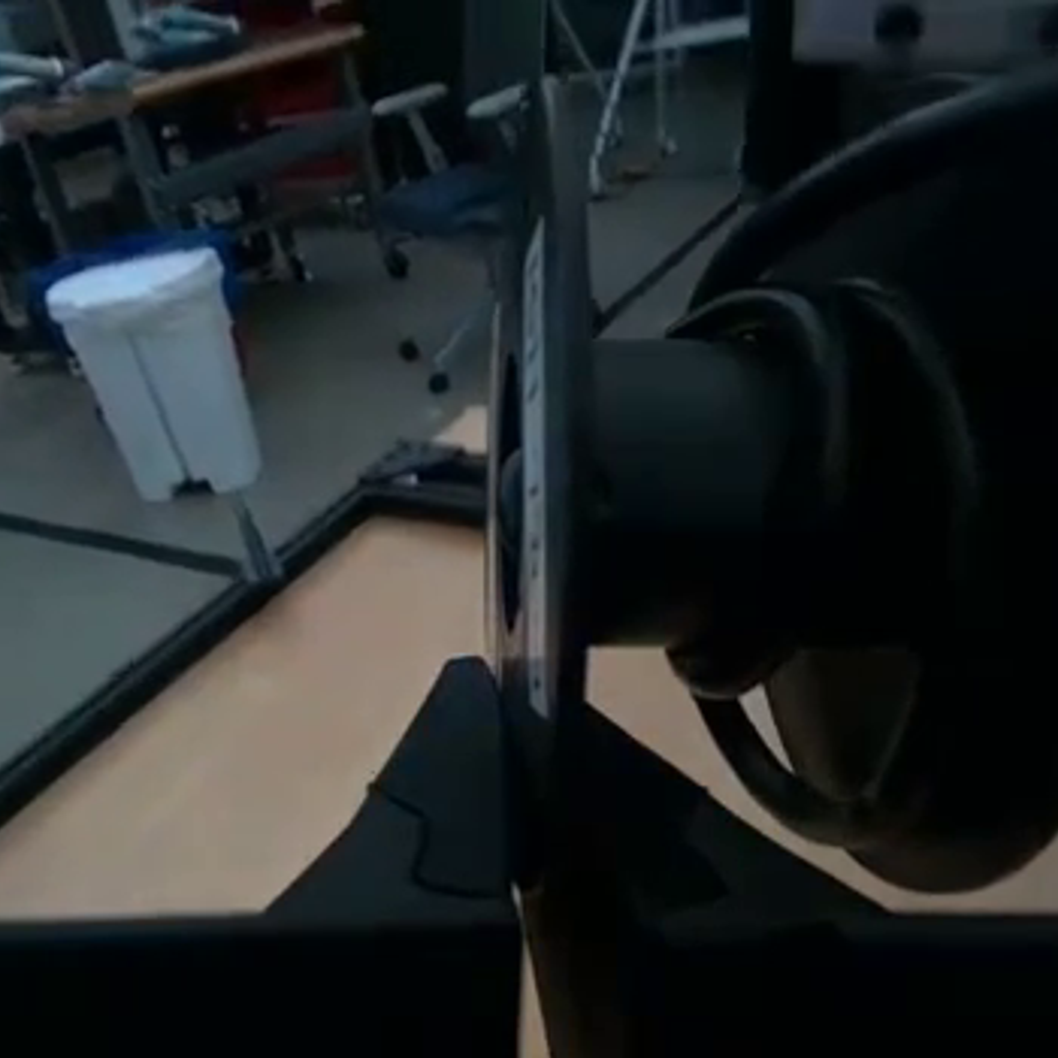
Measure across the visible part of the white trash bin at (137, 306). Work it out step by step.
True span ≈ 38.2 cm
Edge pixels: (95, 392), (237, 364)
Span in pixels = √((237 − 95)² + (392 − 364)²) = 145 px
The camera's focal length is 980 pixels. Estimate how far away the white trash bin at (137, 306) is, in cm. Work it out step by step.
Distance from the camera = focal length × true span / span in pixels = 980 × 38.2 / 145 = 258.2 cm
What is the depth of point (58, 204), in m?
3.497
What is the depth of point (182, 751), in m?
0.551
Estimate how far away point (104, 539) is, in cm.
260.5
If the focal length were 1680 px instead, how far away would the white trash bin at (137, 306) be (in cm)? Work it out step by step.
Distance from the camera = focal length × true span / span in pixels = 1680 × 38.2 / 145 = 442.6 cm
